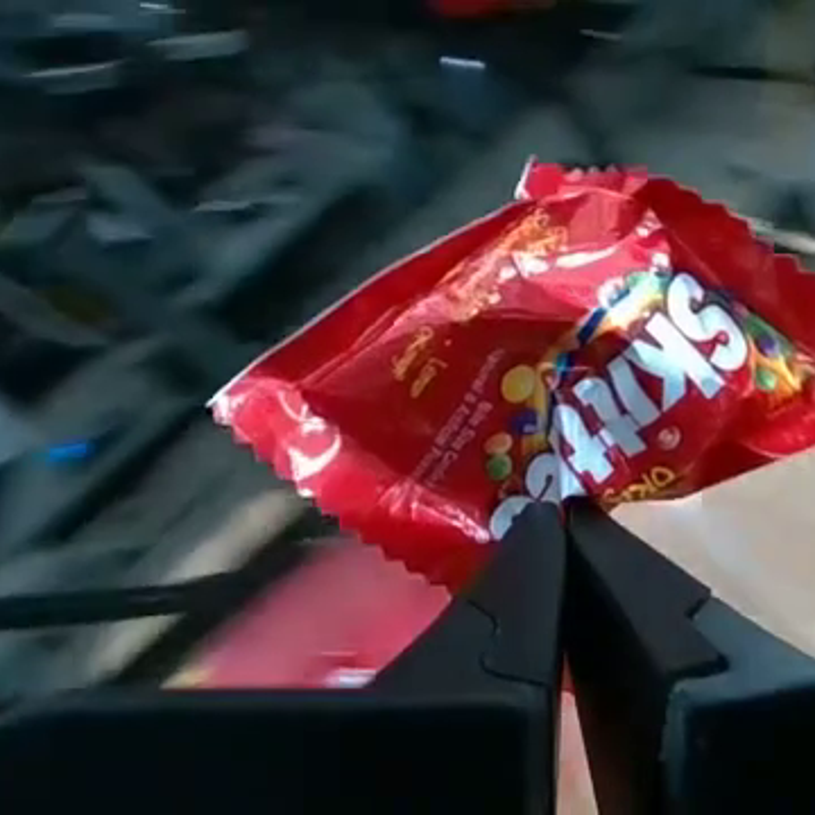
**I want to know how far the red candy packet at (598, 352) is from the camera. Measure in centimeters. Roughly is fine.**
11cm.

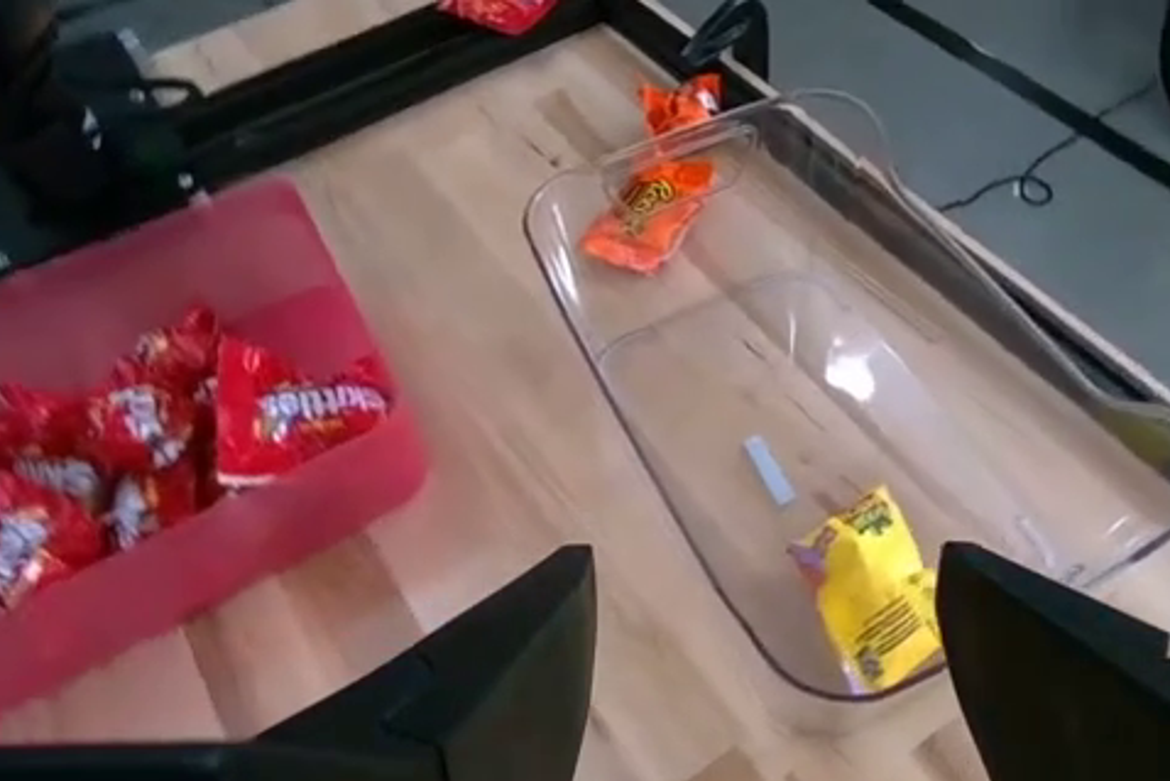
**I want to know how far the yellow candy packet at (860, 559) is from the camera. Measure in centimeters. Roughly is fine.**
33cm.

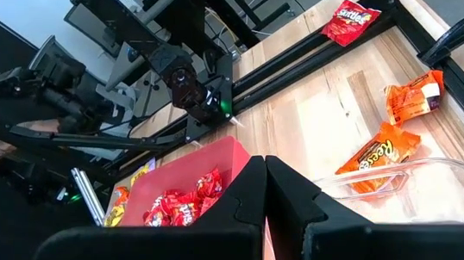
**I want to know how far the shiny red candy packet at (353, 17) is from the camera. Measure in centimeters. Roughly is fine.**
44cm.

